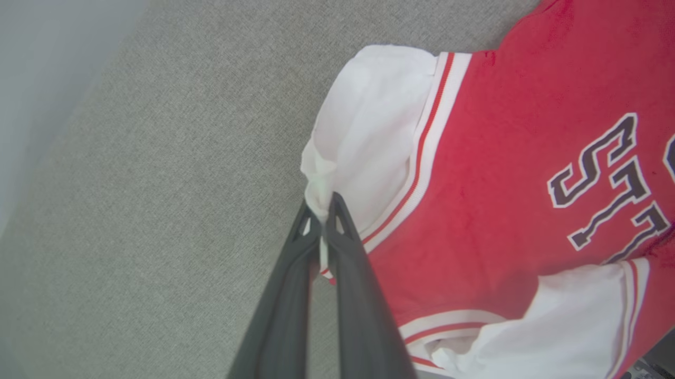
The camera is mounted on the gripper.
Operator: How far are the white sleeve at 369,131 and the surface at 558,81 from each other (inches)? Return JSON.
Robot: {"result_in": 5.2}
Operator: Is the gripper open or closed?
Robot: Closed, pinching white fabric
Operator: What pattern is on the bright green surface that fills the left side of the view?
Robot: The surface is grey, not green
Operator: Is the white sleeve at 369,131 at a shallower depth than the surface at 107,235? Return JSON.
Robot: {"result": true}
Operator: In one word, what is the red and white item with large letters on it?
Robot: Garment
